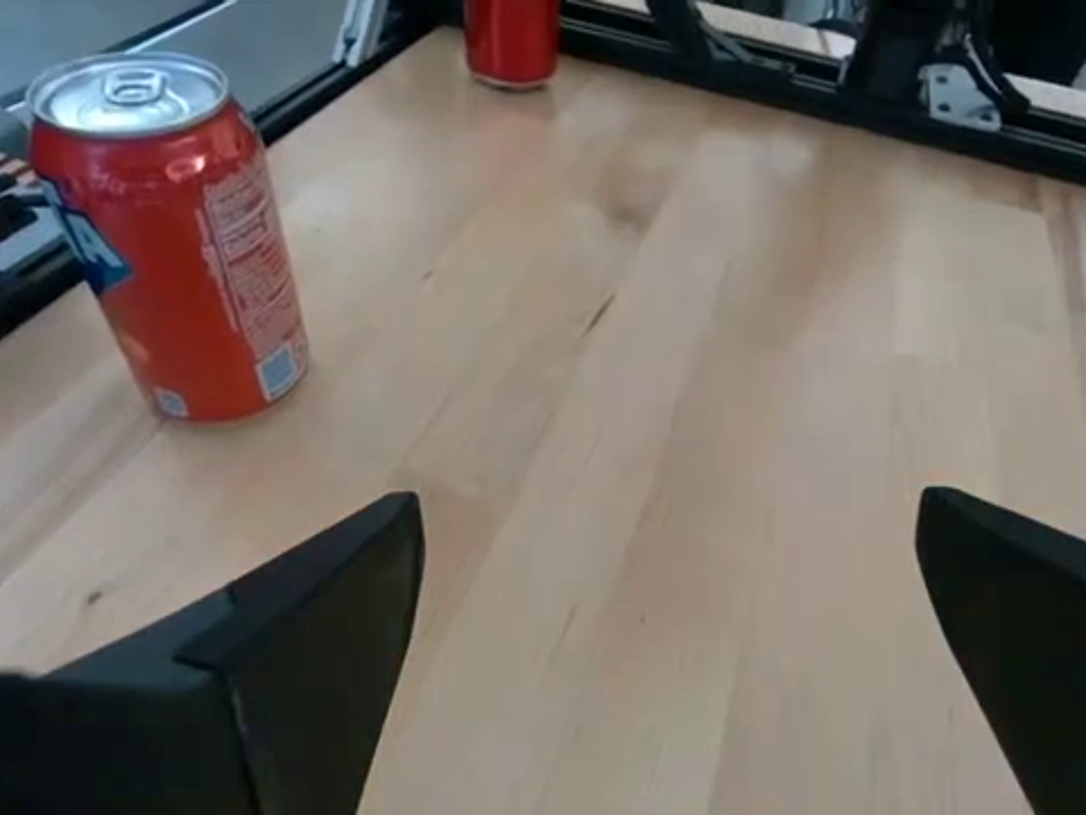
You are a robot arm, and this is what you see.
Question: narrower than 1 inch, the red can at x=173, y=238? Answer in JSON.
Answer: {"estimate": false}

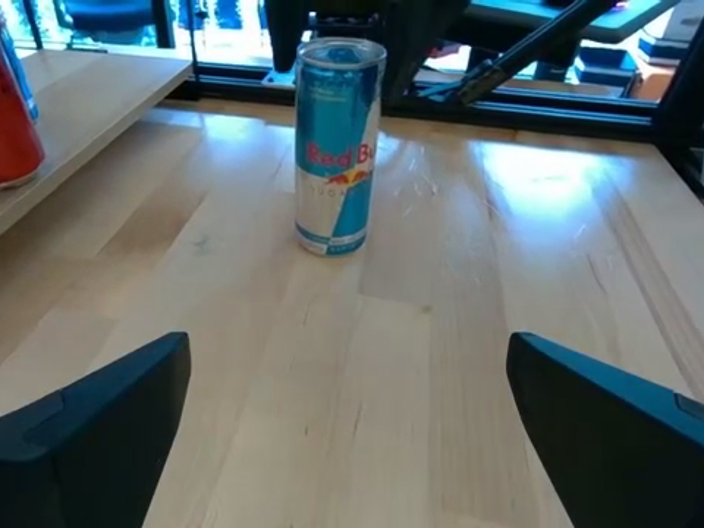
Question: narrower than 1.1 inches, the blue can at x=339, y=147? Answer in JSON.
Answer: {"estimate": false}

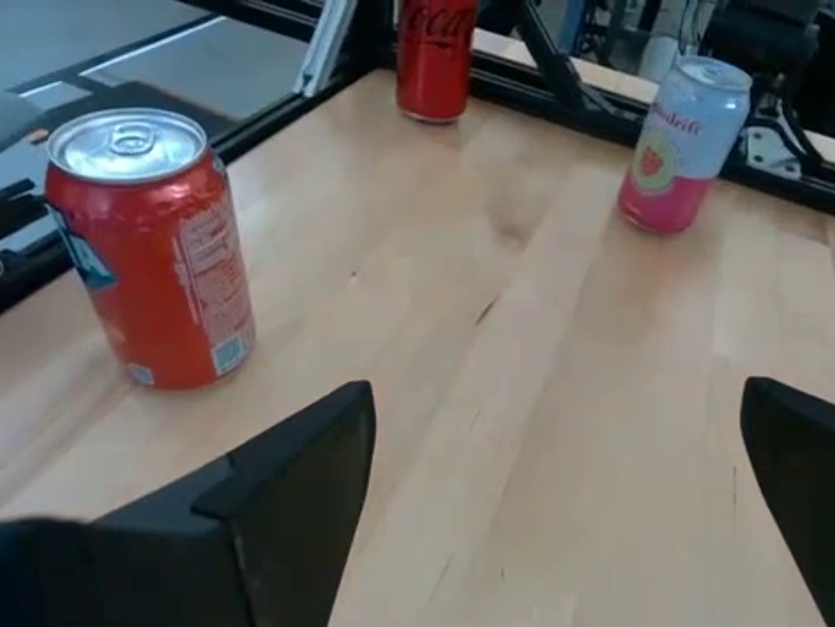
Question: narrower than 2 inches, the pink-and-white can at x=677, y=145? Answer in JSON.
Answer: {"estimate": false}

